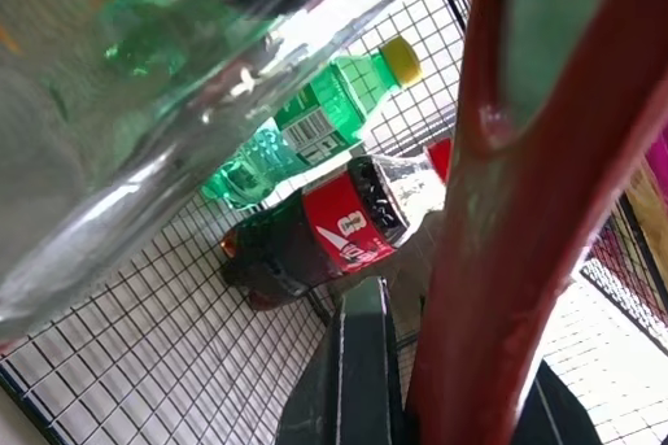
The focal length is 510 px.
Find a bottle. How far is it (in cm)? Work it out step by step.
Pixel: (341, 223)
Edges: (321, 182), (367, 265)
Apparent size = √((367 − 321)² + (265 − 182)²) = 95 px
Real size ≈ 5.4 cm
Distance = focal length × real size ÷ apparent size = 510 × 5.4 ÷ 95 = 29.0 cm
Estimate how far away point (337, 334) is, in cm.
7.8
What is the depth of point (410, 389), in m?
0.064
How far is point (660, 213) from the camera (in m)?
0.181
